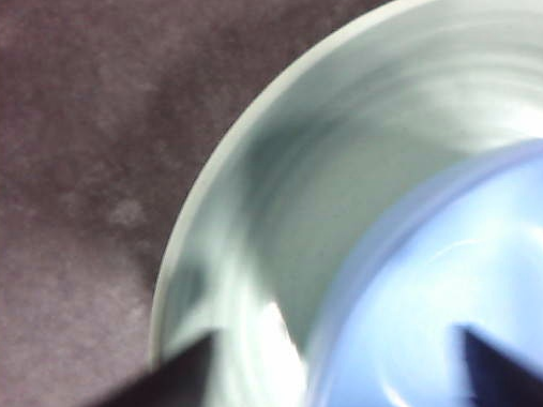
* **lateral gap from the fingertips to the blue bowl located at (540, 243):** 6.6 cm to the right
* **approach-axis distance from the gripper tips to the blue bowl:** 4.5 cm
